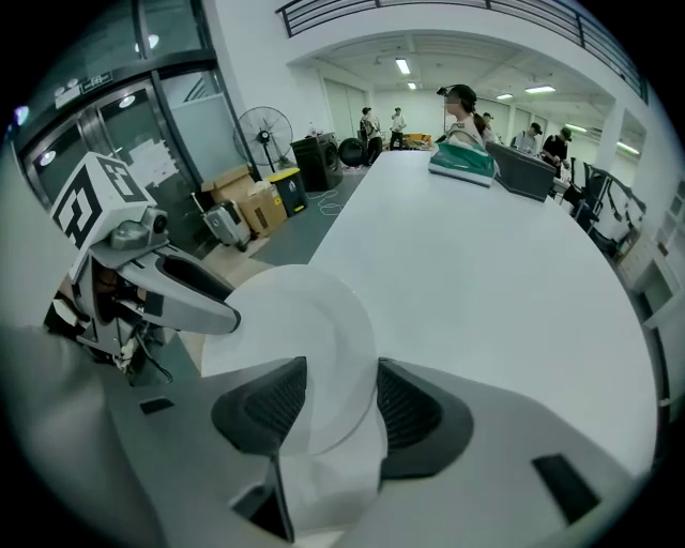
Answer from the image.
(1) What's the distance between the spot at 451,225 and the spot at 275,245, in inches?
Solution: 64.7 in
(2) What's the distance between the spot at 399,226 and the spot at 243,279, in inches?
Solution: 58.6 in
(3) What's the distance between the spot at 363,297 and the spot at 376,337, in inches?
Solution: 1.7 in
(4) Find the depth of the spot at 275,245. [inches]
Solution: 62.2 in
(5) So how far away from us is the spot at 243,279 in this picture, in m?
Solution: 1.331 m
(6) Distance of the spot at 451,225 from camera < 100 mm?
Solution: no
